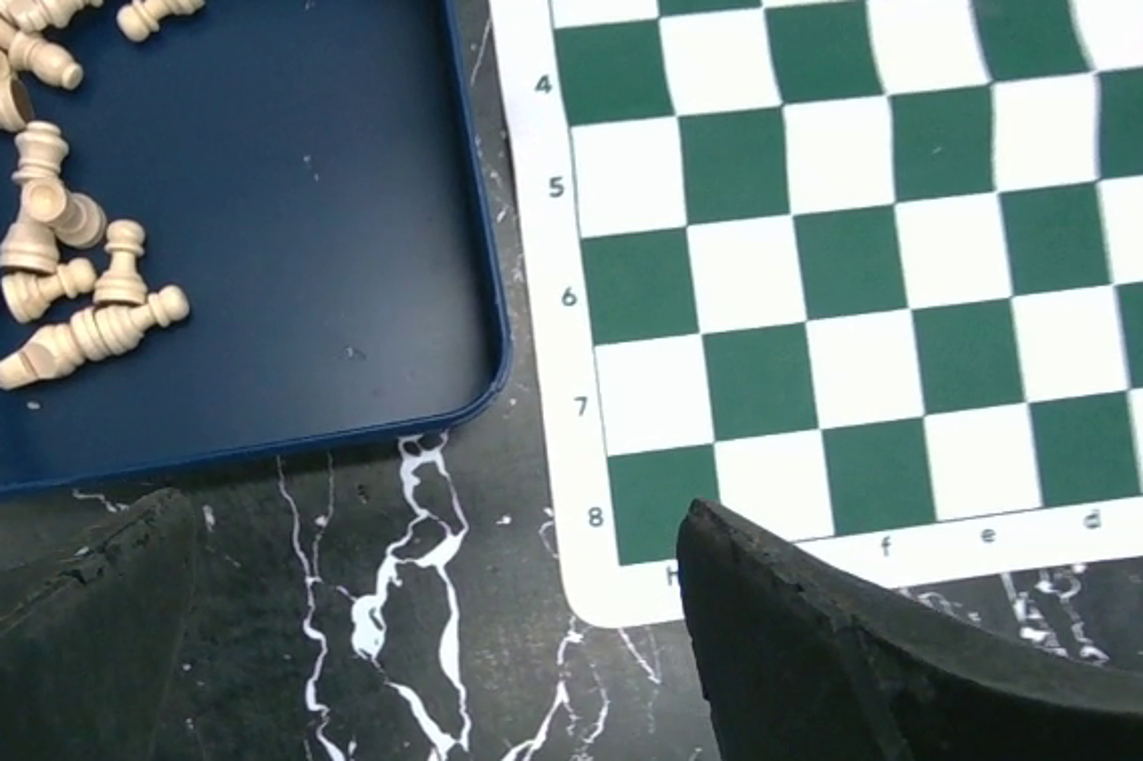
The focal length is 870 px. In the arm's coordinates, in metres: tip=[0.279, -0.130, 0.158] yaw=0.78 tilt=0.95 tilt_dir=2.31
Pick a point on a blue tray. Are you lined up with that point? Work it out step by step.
Blue tray: at (296, 164)
Where the gripper would land if lowered vertically: (416, 494)
Error right in the picture ~ -0.042 m
Error up in the picture ~ 0.110 m
Picture right, in the arm's axes = (cos(yaw), sin(yaw)) = (cos(0.78), sin(0.78)) = (0.711, 0.703)
Picture up, in the arm's axes = (-sin(yaw), cos(yaw)) = (-0.703, 0.711)
Move = error right * picture right + error up * picture up = -0.042 * (0.711, 0.703) + 0.110 * (-0.703, 0.711) = (-0.107, 0.049) m
New position = tip + move = (0.279, -0.130) + (-0.107, 0.049) = (0.172, -0.081) m
Length of the move = sqrt((-0.107)**2 + 0.049**2) = 0.118 m
Lined up (within 0.02 m)? 0.118 >= 0.02, so no
